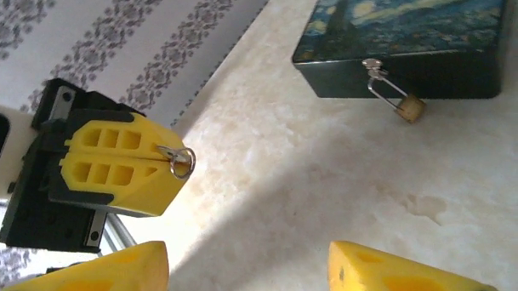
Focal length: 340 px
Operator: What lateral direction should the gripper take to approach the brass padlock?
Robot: Right
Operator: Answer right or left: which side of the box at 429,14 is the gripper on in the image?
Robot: Left
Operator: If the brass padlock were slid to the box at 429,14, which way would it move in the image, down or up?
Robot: Up
